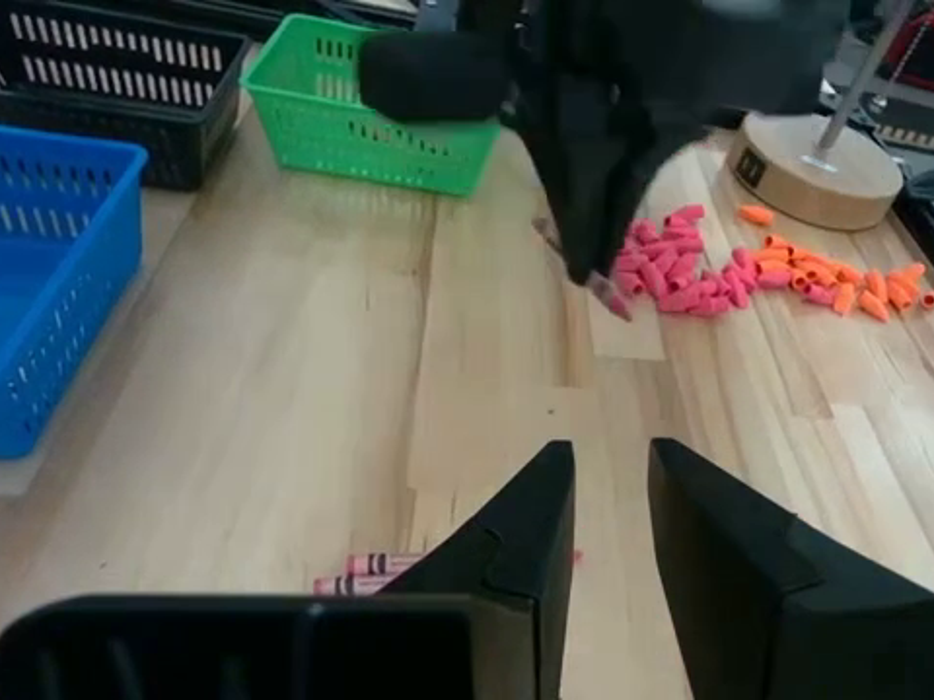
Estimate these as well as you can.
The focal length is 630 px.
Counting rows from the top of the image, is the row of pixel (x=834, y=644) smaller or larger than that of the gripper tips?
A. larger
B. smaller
A. larger
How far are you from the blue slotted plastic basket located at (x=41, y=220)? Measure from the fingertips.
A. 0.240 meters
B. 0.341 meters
B. 0.341 meters
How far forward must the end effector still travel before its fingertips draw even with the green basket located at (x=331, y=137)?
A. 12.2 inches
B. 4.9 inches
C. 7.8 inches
A. 12.2 inches
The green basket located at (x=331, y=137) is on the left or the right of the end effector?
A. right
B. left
B. left
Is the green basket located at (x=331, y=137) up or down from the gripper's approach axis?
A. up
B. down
A. up
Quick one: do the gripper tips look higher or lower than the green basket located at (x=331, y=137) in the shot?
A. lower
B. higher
A. lower
